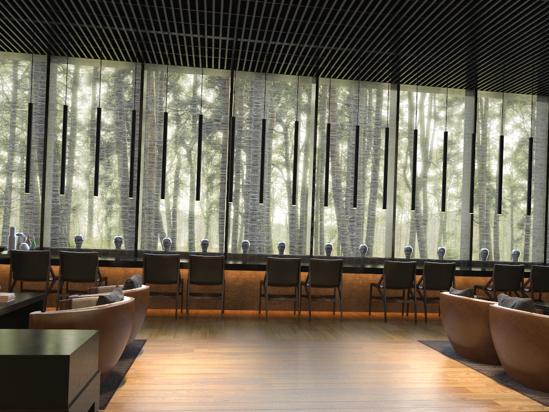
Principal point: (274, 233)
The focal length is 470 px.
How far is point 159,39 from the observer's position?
7.26m

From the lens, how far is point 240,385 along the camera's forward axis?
11.3 ft

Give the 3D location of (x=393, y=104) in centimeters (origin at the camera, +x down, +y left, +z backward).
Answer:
(-238, -218, -873)

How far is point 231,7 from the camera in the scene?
21.1ft

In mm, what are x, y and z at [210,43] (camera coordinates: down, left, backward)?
(-3065, 1029, -7624)

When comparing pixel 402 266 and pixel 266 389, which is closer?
pixel 266 389

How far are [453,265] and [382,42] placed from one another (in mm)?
3589

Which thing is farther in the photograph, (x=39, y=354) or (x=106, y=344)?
(x=106, y=344)

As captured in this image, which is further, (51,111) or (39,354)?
(51,111)

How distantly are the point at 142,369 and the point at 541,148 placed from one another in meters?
8.62

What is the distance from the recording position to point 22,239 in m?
6.89

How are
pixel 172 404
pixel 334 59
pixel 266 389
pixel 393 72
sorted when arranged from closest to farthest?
pixel 172 404
pixel 266 389
pixel 334 59
pixel 393 72

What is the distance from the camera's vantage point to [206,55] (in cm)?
753

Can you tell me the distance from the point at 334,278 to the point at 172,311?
2.31m

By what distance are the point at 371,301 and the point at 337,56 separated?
3.86m

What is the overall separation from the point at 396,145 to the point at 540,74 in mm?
2522

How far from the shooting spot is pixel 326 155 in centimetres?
718

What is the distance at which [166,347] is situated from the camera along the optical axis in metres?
4.54

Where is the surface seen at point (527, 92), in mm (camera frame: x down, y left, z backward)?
(-2619, -4670, -8750)

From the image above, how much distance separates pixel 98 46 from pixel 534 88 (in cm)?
751

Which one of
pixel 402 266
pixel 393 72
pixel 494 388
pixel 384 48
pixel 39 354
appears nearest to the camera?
pixel 39 354

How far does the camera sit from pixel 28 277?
5902mm

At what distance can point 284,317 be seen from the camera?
6.45 meters
